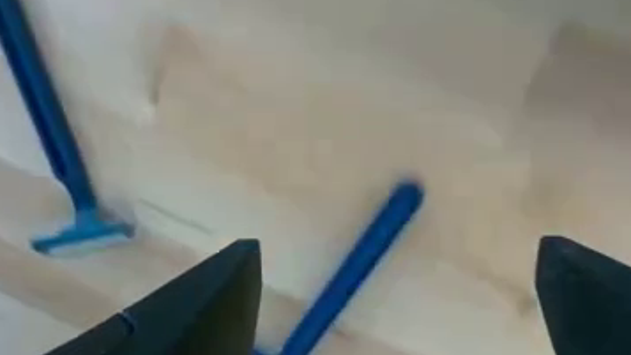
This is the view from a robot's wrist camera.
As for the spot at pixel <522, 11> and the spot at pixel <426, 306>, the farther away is the spot at pixel <426, 306>.
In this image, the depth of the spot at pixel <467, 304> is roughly 20.4 cm.
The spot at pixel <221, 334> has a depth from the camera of 8.4 cm.
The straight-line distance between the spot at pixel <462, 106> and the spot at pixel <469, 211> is 3.6 cm.
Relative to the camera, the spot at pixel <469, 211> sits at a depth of 19.0 cm.
